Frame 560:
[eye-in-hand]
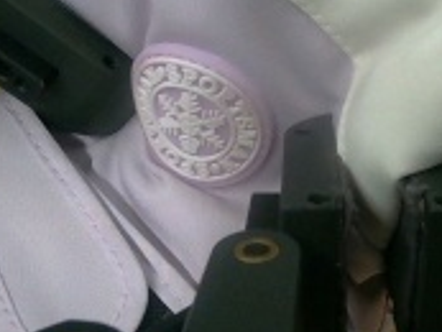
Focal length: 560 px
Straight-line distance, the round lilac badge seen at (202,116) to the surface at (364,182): 0.030 meters.
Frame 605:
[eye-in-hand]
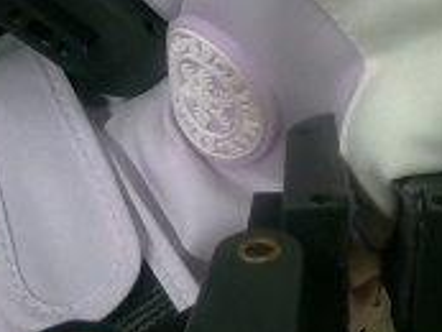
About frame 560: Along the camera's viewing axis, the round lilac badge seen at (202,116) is 0.098 meters out.
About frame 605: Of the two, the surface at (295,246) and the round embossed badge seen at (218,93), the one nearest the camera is the surface at (295,246).
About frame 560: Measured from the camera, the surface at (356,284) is 0.095 meters away.
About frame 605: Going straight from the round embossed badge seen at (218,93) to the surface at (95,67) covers 0.025 meters.
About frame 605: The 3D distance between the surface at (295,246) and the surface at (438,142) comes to 0.031 meters.
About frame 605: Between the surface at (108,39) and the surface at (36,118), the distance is 0.029 meters.
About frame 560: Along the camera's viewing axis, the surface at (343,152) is 0.095 meters out.
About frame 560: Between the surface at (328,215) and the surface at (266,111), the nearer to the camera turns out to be the surface at (328,215).
